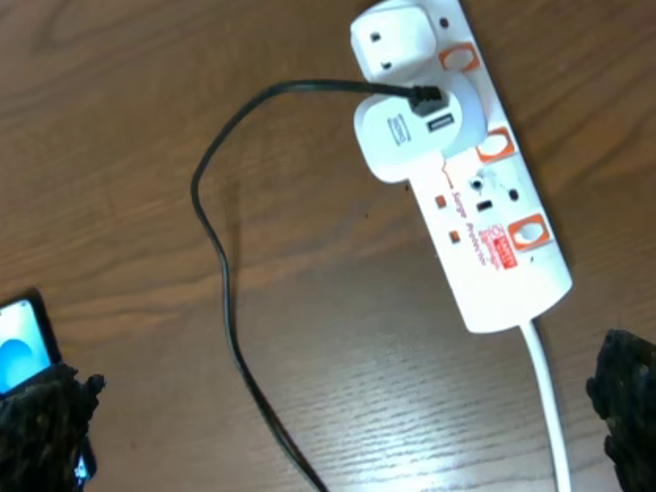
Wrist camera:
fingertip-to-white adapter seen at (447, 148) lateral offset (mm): right 67
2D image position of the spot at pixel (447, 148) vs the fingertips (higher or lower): higher
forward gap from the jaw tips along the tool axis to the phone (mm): 266
